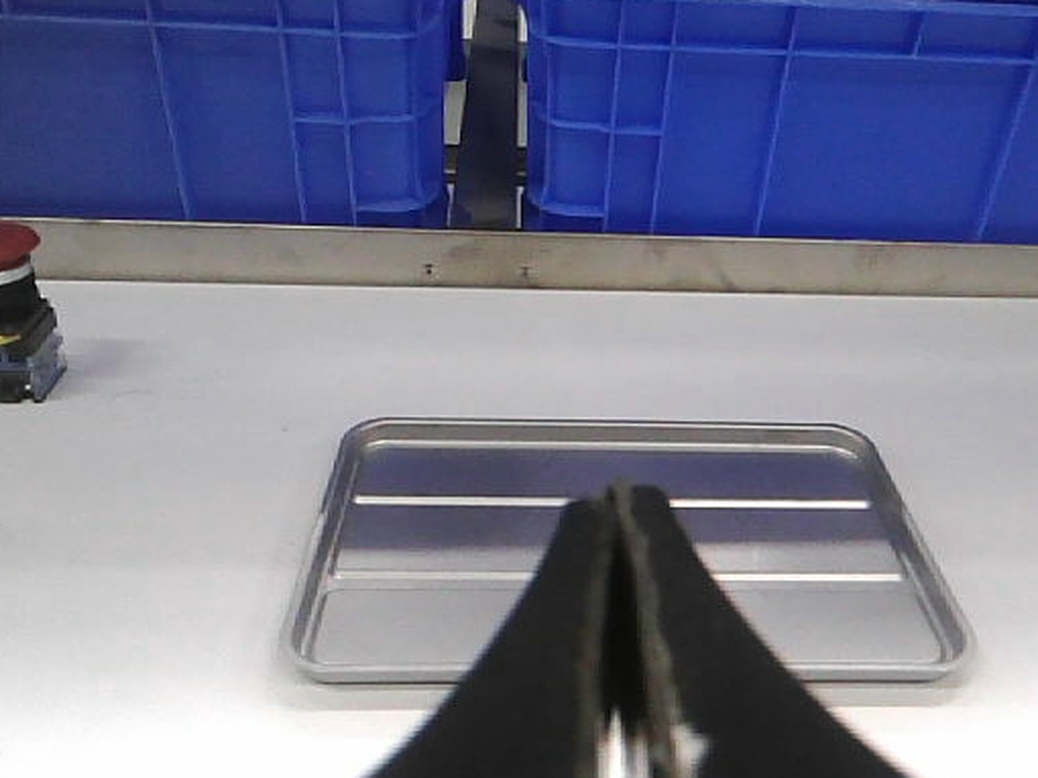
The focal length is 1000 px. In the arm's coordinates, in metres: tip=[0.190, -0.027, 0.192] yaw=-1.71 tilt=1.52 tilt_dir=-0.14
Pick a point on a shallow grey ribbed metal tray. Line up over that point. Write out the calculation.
Shallow grey ribbed metal tray: at (438, 510)
Where the gripper would land: below the image
Offset right in the image ≈ -0.060 m
Offset up in the image ≈ 0.244 m
Image right, in the arm's axes = (cos(yaw), sin(yaw)) = (cos(-1.71), sin(-1.71)) = (-0.139, -0.990)
Image up, in the arm's axes = (-sin(yaw), cos(yaw)) = (0.990, -0.139)
Move = offset right * image right + offset up * image up = -0.060 * (-0.139, -0.990) + 0.244 * (0.990, -0.139) = (0.250, 0.025) m
New position = tip + move = (0.190, -0.027) + (0.250, 0.025) = (0.440, -0.002) m
Distance to move = sqrt(0.250^2 + 0.025^2) = 0.251 m
Already lined up (within 0.02 m)? 0.251 >= 0.02, so no
